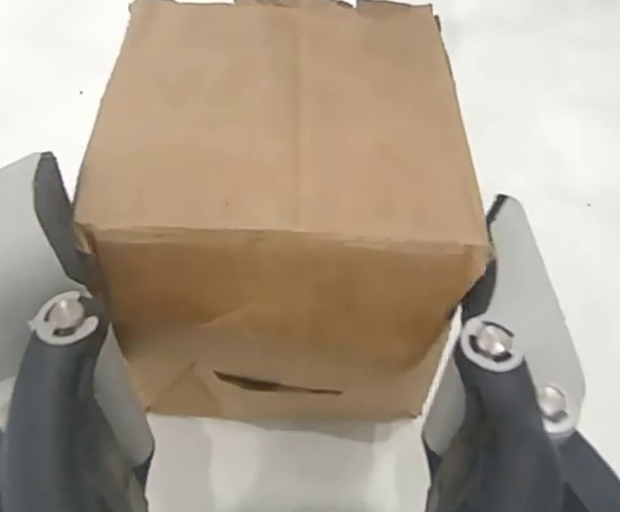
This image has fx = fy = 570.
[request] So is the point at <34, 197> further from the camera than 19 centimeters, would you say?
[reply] no
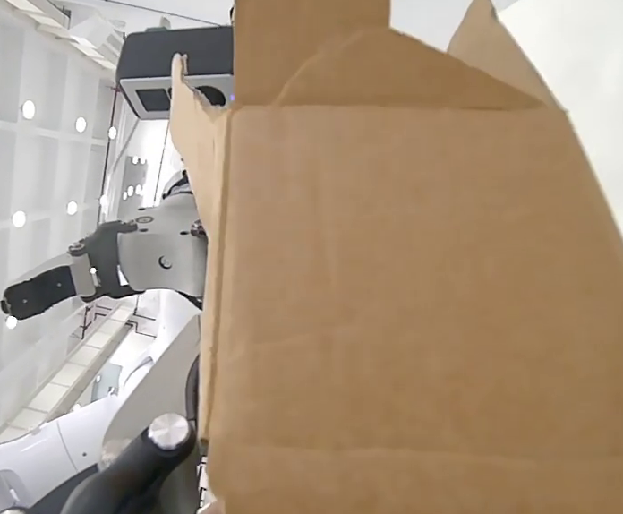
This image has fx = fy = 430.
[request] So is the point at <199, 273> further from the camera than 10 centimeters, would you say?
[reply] yes
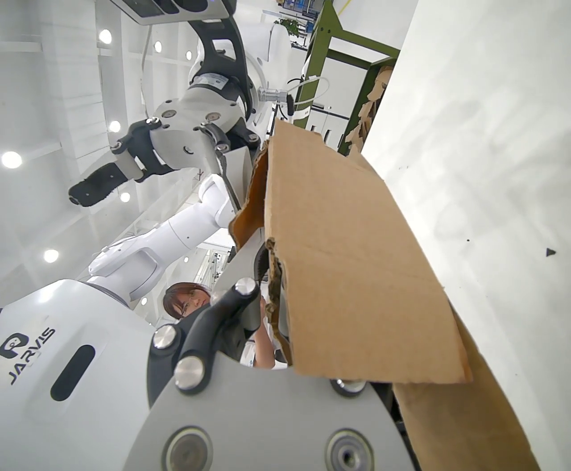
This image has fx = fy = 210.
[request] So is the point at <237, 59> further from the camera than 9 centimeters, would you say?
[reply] yes
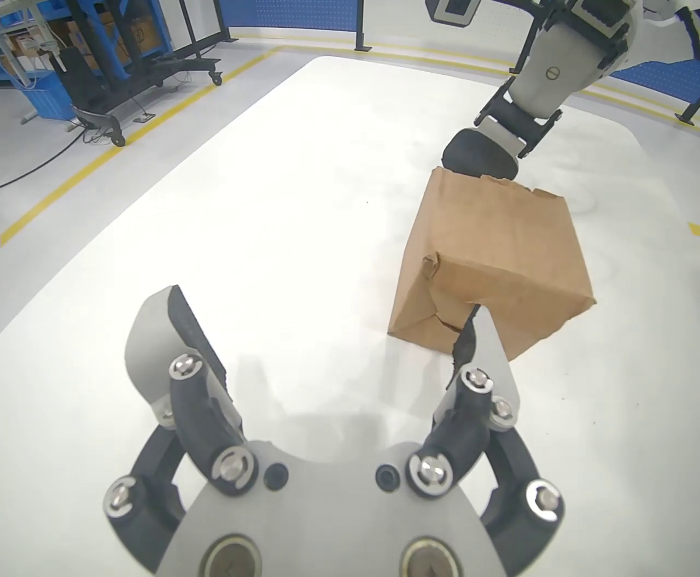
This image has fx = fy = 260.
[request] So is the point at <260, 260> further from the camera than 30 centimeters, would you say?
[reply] no
